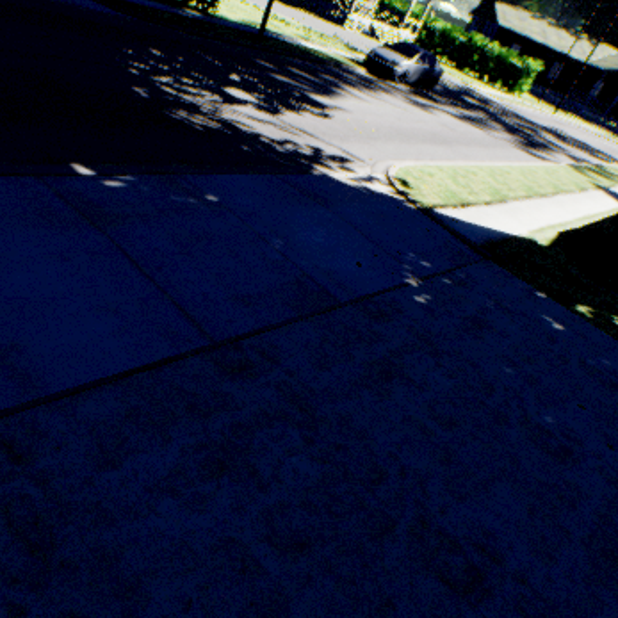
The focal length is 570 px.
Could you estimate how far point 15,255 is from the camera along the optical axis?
504cm

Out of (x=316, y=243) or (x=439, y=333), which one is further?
(x=316, y=243)

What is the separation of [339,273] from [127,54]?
8.80 metres

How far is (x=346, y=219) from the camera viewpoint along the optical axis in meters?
9.24

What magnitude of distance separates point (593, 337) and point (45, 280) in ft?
26.7

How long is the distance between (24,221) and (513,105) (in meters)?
42.4

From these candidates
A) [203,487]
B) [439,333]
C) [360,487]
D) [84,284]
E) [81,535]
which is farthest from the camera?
[439,333]

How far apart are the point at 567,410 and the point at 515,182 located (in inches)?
467

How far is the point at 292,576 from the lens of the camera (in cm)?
354

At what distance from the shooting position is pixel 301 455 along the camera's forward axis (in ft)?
14.7

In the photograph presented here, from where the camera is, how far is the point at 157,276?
5.74m

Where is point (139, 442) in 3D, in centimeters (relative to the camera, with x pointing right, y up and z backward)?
(-121, -96, -393)

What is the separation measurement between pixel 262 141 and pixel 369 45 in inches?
1271

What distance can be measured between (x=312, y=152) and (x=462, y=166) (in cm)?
601

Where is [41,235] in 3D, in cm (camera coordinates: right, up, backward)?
(-264, 71, -547)

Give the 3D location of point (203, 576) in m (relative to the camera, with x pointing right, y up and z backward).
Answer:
(-0.63, -1.60, -3.29)

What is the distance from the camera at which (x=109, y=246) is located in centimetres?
580

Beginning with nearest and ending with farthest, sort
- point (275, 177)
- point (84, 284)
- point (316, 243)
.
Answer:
point (84, 284) → point (316, 243) → point (275, 177)

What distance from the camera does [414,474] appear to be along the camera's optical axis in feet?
15.9

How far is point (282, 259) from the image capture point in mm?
7227

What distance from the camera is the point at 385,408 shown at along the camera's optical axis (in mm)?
5481

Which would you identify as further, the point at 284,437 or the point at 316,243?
the point at 316,243

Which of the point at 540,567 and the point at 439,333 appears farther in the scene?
the point at 439,333
